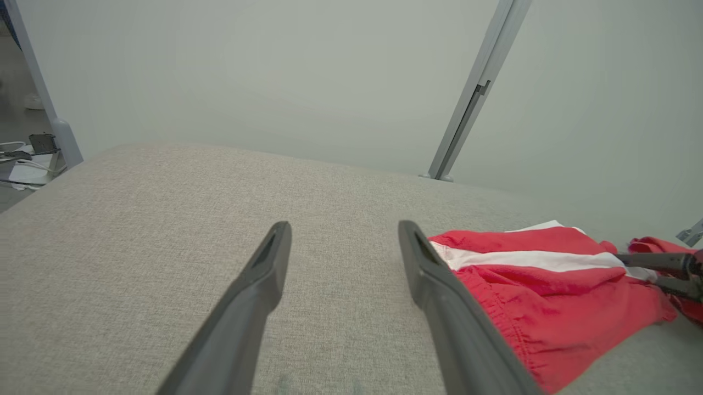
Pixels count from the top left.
In the real scene, the shorts at pixel (549, 291) and the spot at pixel (300, 271) are separated by 21.7 centimetres, point to point.
Of the spot at pixel (195, 232) and the spot at pixel (631, 32), the one farther from the camera is the spot at pixel (631, 32).
Between the shorts at pixel (549, 291) and the spot at pixel (92, 174), the lens is nearest to the shorts at pixel (549, 291).
The distance between the camera and the spot at pixel (348, 140) comes out to 69.6 centimetres.
The actual distance between the spot at pixel (309, 240) and the spot at pixel (358, 311) is close to 8.8 centimetres.
The distance from the camera to the spot at pixel (358, 311) is 21.6 centimetres.
The 3D distance between the spot at pixel (195, 232) and the spot at pixel (348, 140) comes to 50.6 centimetres.
